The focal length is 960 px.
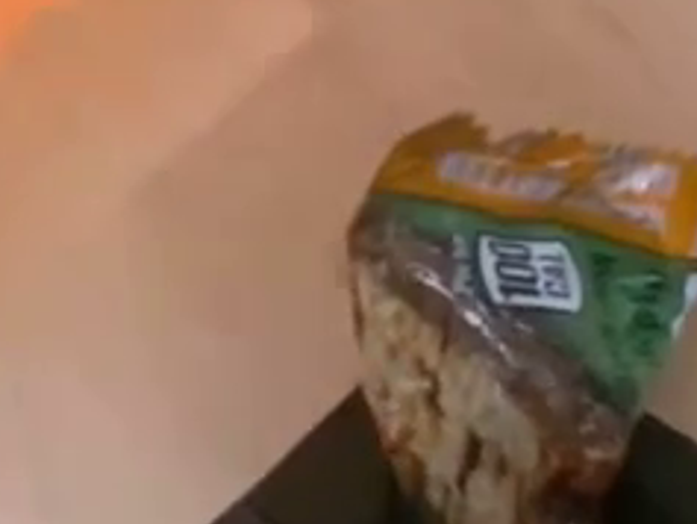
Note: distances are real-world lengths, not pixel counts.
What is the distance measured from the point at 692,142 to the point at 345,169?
4.2 centimetres

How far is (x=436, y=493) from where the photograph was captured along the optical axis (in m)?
0.083

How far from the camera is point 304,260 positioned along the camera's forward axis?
0.125 meters

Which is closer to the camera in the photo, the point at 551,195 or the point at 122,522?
the point at 551,195

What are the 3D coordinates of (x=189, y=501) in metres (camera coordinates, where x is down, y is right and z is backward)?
(0.034, -0.022, -0.137)

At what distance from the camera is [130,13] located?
0.398ft

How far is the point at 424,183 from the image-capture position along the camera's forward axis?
0.296 ft

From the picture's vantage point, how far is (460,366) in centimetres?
8.1

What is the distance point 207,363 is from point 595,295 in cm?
6.6

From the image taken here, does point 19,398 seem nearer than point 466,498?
No

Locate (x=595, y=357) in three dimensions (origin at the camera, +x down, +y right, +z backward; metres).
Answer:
(0.008, 0.021, -0.079)

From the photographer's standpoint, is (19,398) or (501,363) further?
(19,398)

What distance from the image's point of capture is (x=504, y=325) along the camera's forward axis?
8.0cm

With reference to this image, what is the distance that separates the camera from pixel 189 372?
13.2 cm

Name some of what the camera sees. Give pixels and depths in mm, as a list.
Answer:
- granola bar [495, 354]: 80 mm

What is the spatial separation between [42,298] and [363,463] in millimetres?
71

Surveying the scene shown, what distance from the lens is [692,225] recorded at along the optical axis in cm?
8.3

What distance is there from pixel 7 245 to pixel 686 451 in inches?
3.68
